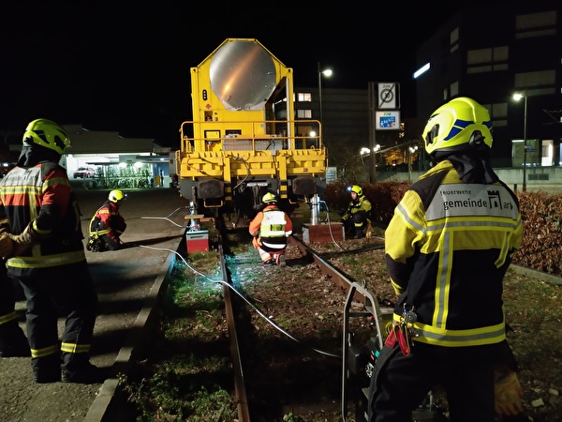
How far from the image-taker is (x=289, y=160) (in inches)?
370

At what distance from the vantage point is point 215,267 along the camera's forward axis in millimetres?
8188

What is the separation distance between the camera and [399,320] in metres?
2.00

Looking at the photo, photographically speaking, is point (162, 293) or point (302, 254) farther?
point (302, 254)

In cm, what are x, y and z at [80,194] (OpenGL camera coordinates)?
(-1208, 99, -2414)

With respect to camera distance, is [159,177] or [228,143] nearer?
[228,143]

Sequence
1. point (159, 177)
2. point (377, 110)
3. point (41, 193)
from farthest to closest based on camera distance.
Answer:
1. point (159, 177)
2. point (377, 110)
3. point (41, 193)

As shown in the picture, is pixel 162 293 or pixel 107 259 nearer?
pixel 162 293

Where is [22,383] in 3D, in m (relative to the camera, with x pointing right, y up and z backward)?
(-2.34, -1.56, -3.65)

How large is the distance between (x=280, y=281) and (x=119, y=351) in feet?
11.3

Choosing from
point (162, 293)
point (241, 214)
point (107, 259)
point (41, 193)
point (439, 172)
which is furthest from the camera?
point (241, 214)

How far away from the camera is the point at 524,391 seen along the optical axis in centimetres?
357

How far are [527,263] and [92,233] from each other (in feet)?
29.1

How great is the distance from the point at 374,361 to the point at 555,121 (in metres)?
48.8

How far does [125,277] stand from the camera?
22.9ft

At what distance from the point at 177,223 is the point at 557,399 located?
11.8m

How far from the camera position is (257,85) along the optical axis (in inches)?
394

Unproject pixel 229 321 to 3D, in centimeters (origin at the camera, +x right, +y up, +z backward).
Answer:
(-65, -137, -499)

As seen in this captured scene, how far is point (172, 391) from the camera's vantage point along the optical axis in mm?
3555

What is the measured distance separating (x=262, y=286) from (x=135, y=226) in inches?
293

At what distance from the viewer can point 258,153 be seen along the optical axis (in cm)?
923

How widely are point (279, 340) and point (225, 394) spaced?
1.37 m

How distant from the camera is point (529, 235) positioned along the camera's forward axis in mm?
7125
